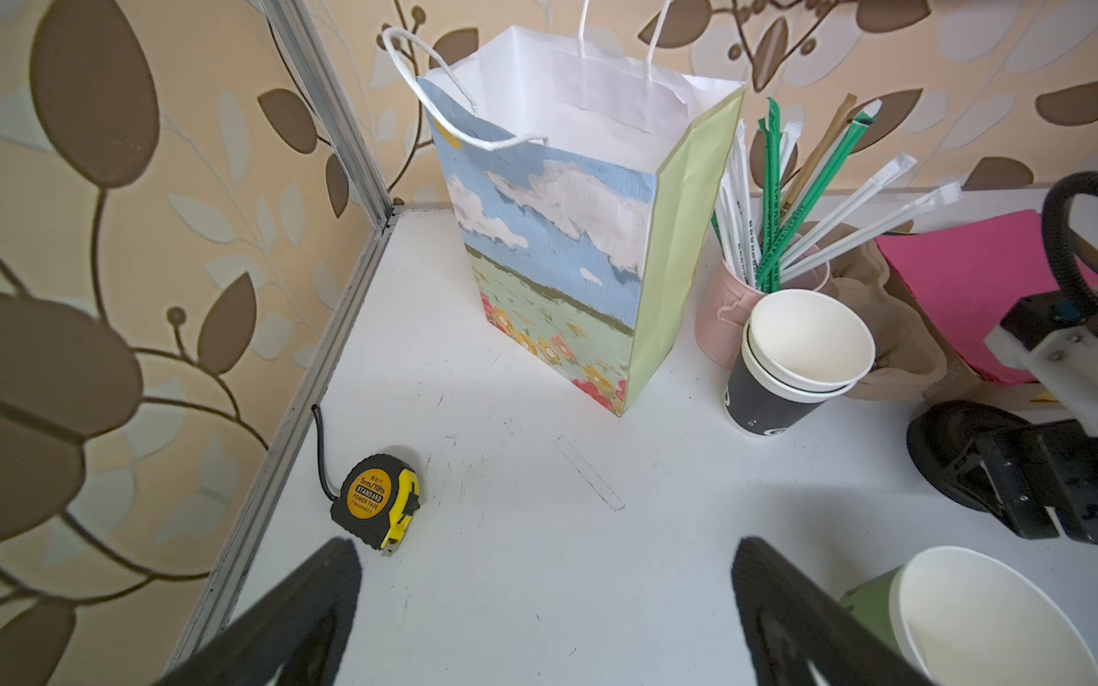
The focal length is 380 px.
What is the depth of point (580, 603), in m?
0.322
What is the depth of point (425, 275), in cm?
56.0
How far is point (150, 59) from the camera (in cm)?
33.8
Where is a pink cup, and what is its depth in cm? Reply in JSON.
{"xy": [729, 301], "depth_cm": 37.3}
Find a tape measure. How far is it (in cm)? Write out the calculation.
Position in the image: (375, 503)
Edges: (344, 481), (411, 517)
Size in pixels = √((411 − 344)² + (517 − 481)²) = 76 px
Actual size ≈ 7.1 cm
Depth = focal length × actual size / size in pixels = 380 × 7.1 / 76 = 35.5 cm
